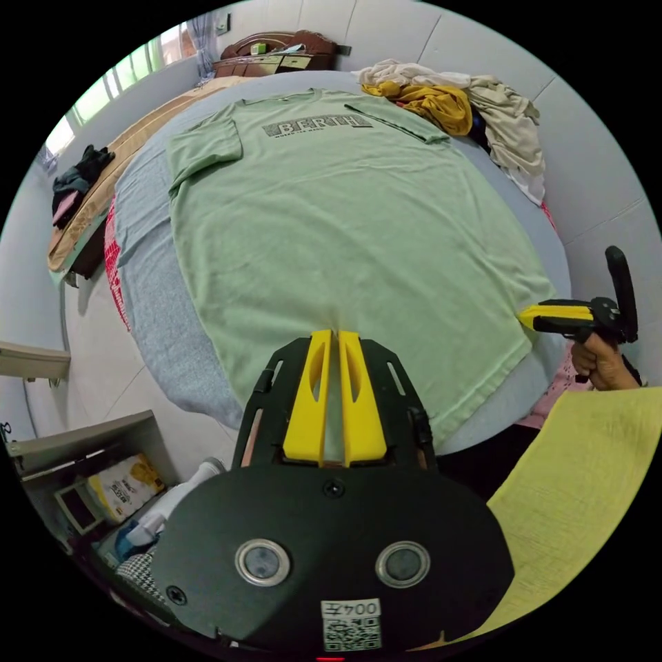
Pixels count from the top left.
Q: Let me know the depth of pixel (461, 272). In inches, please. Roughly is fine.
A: 9 inches, roughly.
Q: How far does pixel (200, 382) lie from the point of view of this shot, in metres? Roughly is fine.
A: Roughly 0.16 metres from the viewpoint.
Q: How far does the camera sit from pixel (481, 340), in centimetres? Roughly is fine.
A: Somewhere near 21 centimetres.
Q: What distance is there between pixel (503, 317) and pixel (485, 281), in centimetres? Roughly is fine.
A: Close to 6 centimetres.
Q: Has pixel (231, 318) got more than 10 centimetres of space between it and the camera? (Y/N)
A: Y.
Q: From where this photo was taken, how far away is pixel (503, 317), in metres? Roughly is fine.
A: 0.22 metres from the camera.
